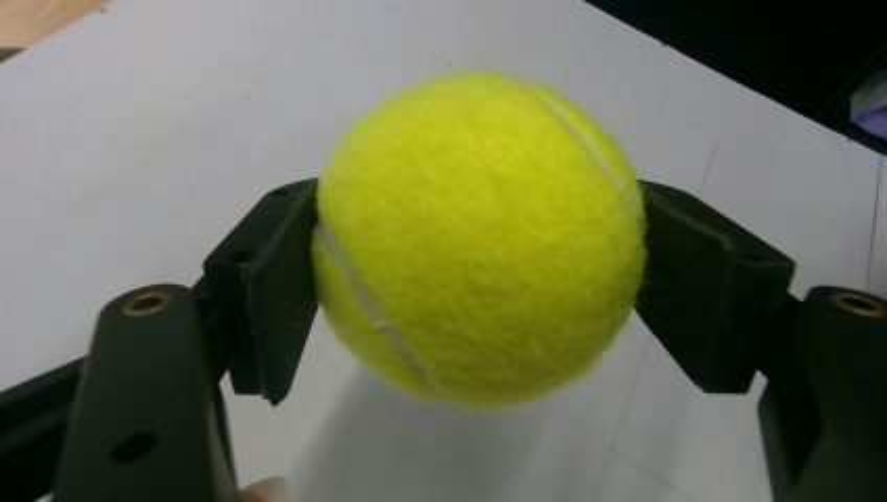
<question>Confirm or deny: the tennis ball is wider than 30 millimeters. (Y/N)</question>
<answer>Y</answer>
